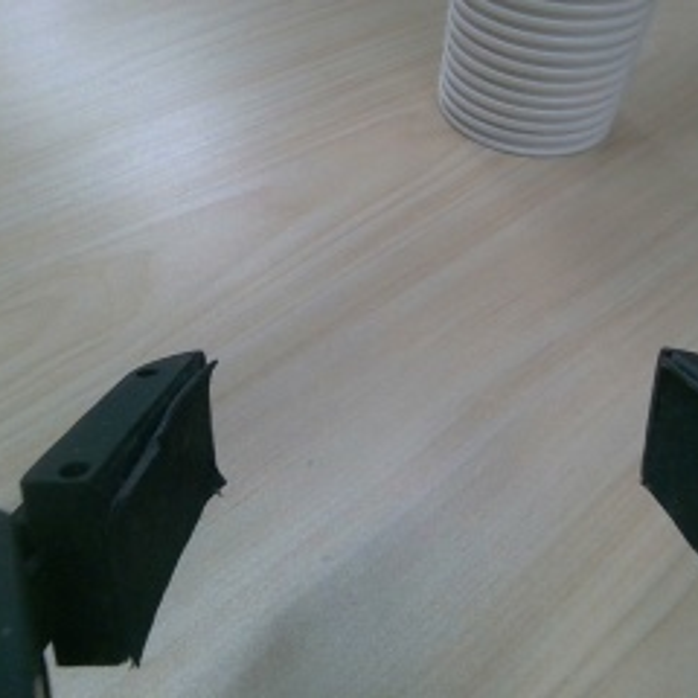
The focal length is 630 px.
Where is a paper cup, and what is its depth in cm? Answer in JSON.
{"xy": [539, 53], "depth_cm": 21.4}
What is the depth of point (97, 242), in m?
0.207
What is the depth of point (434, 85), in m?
0.274
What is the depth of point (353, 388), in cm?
17.6
